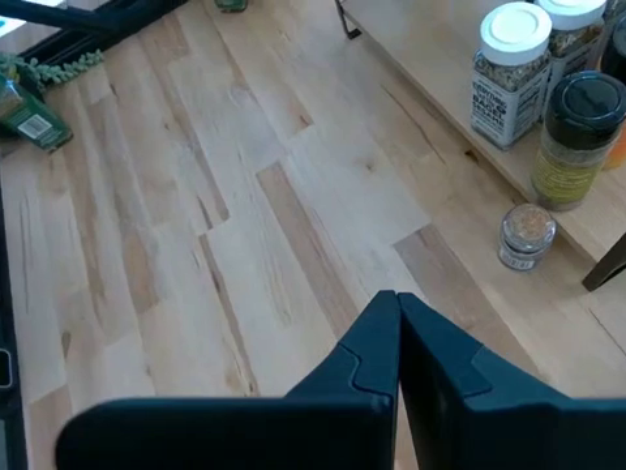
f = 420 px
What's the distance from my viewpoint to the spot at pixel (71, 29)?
63.8 cm.

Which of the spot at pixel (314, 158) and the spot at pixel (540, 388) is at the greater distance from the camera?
The spot at pixel (314, 158).

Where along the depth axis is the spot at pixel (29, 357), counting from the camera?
48.1 cm.

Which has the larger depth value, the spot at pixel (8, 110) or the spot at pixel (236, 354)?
The spot at pixel (8, 110).

